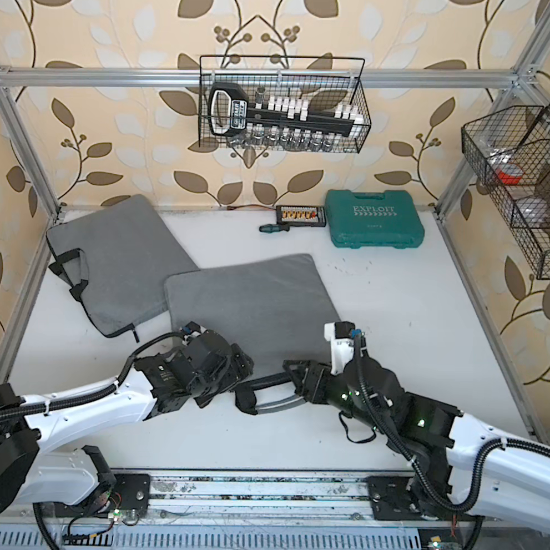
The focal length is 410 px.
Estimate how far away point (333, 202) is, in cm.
120.5
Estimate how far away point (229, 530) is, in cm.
72.5
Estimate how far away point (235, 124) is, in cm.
88.5
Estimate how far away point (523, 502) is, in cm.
55.2
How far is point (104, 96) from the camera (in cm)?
99.3
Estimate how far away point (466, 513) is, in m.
0.620
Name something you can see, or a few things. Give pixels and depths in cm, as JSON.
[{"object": "black screwdriver bit set", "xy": [310, 216], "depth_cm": 119.0}, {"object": "green plastic tool case", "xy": [356, 218], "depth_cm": 114.2}, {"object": "red item in basket", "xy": [510, 173], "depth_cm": 82.5}, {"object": "black socket holder rail", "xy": [231, 110], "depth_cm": 85.8}]
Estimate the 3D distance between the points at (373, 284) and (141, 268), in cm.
60.2
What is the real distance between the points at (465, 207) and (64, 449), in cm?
119.3
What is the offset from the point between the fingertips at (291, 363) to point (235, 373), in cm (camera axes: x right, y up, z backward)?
-10.8, -0.7, 4.2
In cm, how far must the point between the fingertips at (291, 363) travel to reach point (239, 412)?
16.8
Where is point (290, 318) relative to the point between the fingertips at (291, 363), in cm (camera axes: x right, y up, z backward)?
2.7, 5.9, -16.9
